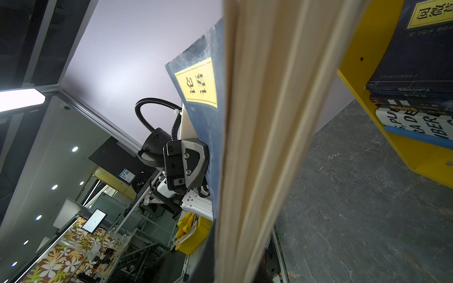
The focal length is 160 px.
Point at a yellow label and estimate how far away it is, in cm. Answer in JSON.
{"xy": [195, 78], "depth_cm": 14.6}
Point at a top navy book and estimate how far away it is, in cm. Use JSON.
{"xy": [416, 65], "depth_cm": 21.6}
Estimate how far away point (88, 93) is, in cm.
67.8
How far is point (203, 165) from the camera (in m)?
0.193
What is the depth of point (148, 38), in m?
0.608
